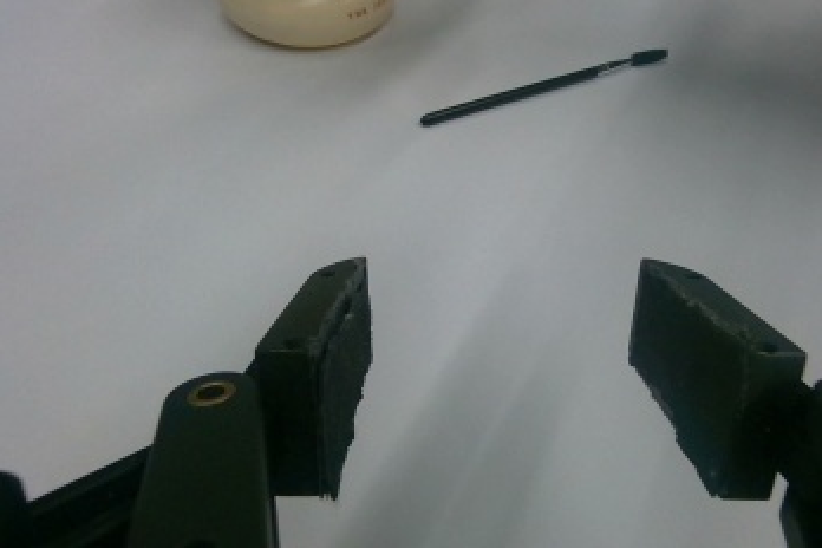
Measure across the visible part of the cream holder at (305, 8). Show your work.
True size ≈ 9.0 cm
Edge pixels: (225, 15), (390, 15)
Apparent size = 390 − 225 = 165 px
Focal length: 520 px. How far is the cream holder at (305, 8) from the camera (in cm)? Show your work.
Depth = focal length × true size / apparent size = 520 × 9.0 / 165 = 28.4 cm
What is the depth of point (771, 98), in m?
0.305
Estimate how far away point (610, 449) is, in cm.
17.5
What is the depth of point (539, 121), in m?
0.270
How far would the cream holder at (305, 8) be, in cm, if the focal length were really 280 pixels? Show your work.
Depth = focal length × true size / apparent size = 280 × 9.0 / 165 = 15.3 cm
